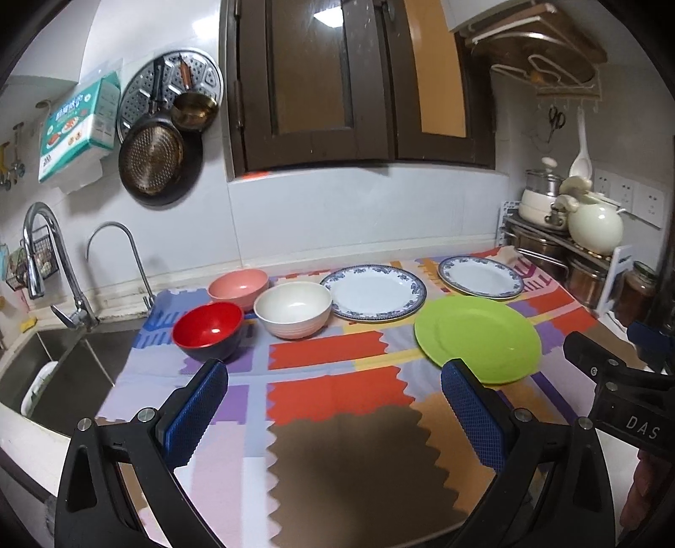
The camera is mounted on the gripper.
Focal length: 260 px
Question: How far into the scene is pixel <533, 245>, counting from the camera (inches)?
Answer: 20.4 in

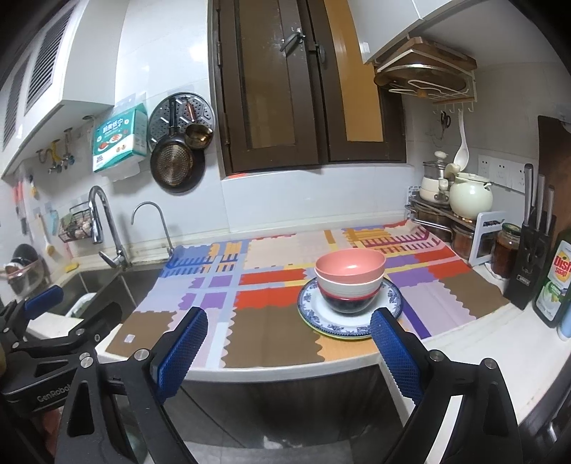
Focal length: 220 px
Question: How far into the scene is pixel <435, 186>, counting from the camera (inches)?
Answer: 24.2 in

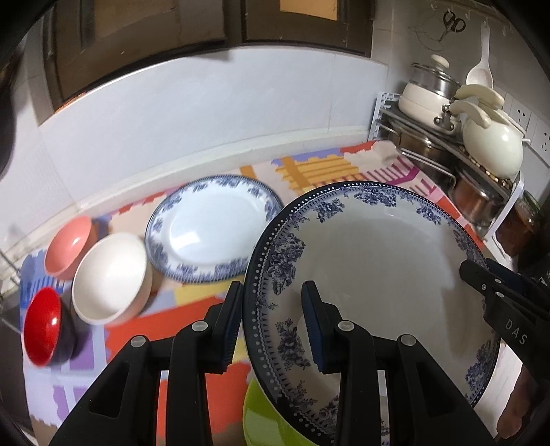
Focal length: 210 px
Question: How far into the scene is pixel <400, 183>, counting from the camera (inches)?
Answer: 15.3 in

